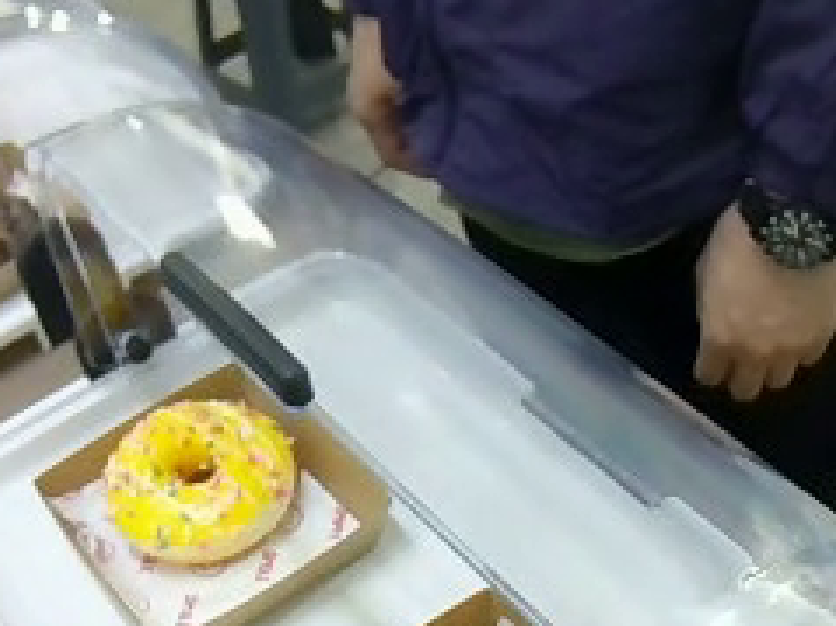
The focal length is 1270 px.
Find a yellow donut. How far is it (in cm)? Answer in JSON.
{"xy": [201, 484], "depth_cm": 61.0}
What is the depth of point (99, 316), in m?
0.656
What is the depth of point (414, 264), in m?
0.562
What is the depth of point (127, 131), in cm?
59.5
